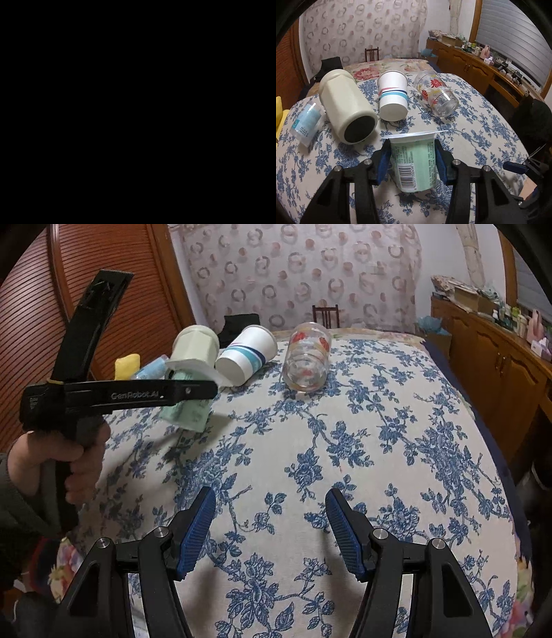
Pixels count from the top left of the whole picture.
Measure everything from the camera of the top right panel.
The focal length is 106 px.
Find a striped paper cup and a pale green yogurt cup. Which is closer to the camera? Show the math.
Striped paper cup: at (393, 98), depth ≈ 16.5 cm
Pale green yogurt cup: at (415, 162), depth ≈ 8.7 cm
Comparison: 8.7 < 16.5
Answer: pale green yogurt cup
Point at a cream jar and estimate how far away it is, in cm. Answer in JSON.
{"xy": [344, 105], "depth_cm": 11.7}
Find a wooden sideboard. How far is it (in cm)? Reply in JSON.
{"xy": [474, 67], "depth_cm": 107.4}
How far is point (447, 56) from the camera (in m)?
1.430
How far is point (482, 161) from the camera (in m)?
0.152
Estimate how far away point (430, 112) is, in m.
0.226
